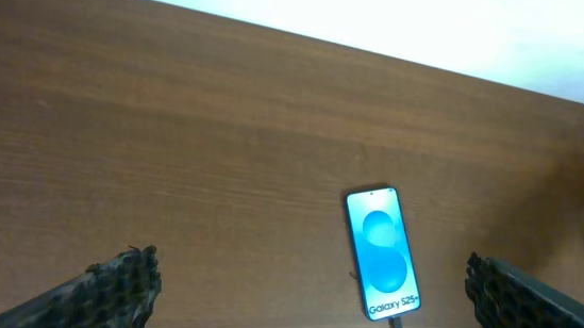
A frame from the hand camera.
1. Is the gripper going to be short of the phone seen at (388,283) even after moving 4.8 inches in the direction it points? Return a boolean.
true
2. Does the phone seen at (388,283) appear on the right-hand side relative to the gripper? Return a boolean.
true
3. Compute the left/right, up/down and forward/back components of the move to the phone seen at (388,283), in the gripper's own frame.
right by 3.4 inches; down by 10.7 inches; forward by 9.7 inches
